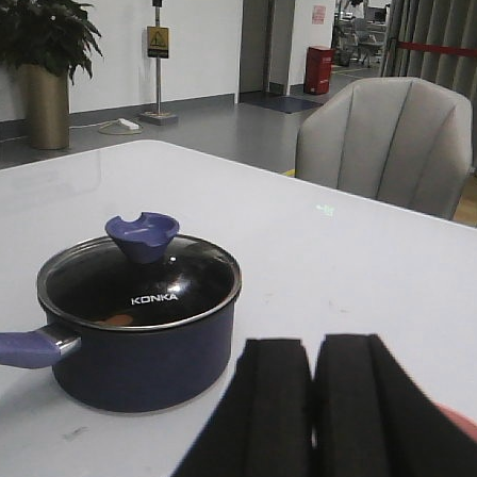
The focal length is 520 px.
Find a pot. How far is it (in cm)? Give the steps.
Position in the image: (138, 299)
Endpoints: (81, 400), (130, 222)
Apparent size = sqrt((130 - 81)^2 + (400 - 222)^2) = 185 px
Actual size ≈ 15.0 cm
Depth = focal length * actual size / apparent size = 520 * 15.0 / 185 = 42.2 cm
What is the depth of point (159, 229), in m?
0.46
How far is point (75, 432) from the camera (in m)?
0.41
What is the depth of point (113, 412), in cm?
43.5
